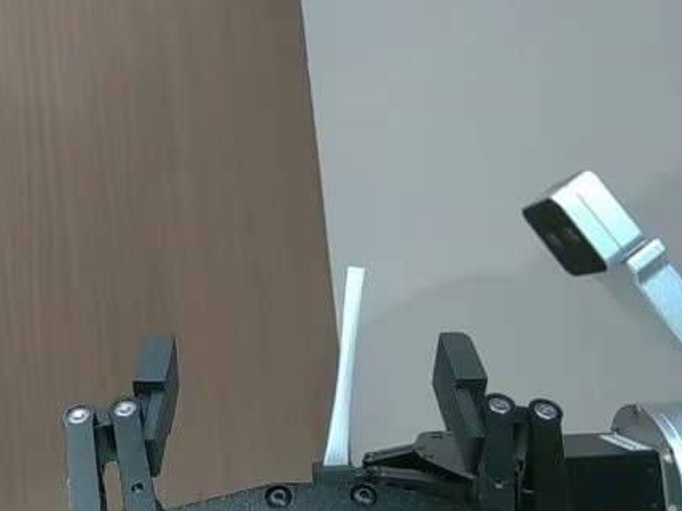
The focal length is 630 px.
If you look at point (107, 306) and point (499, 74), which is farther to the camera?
point (499, 74)

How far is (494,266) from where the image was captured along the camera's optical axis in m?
0.761

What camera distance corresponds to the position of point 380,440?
33.28 inches

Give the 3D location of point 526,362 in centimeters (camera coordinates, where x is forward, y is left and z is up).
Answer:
(75.4, -21.3, -12.3)

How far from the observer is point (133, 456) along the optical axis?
0.512ft

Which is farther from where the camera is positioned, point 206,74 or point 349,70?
point 349,70

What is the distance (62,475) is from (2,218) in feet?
0.554

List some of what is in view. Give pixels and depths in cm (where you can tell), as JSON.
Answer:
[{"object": "thin straight white straw", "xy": [343, 368]}, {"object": "brown wood-grain wall panel", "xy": [32, 113], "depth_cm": 39.2}]

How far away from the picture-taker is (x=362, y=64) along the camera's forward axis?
814 mm

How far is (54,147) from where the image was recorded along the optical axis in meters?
0.408

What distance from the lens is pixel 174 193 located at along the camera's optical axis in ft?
1.761

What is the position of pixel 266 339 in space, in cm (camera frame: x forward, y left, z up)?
(67.4, 8.0, -9.0)

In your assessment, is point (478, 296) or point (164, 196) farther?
point (478, 296)

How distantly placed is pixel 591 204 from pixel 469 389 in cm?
14.5

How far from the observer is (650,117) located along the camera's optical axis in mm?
673

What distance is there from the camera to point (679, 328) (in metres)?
0.289

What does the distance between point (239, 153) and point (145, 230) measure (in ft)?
0.621

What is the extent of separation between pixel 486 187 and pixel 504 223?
48 mm
